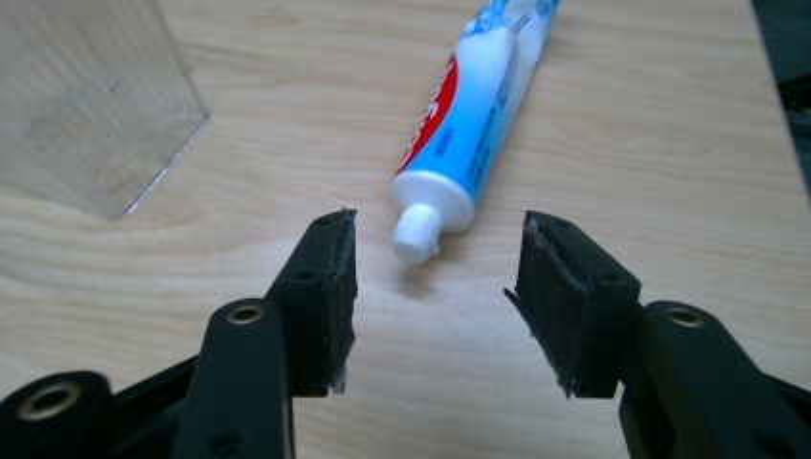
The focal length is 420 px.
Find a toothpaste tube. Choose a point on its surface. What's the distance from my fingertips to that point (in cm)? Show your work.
Where the fingertips would meet: at (437, 261), depth ≈ 11.2 cm
Toothpaste tube: at (458, 140), depth ≈ 16.9 cm
Forward = object depth - fingertip depth = 16.9 - 11.2 = 5.7 cm
Right of the fingertips ≈ 1.3 cm
Down from the fingertips ≈ -4.5 cm
Straight-line distance = √(forward² + right² + down²) = √(5.7² + 1.3² + (-4.5)²) = 7.4 cm
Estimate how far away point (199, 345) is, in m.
0.165
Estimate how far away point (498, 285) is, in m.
0.174
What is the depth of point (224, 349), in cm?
6.2
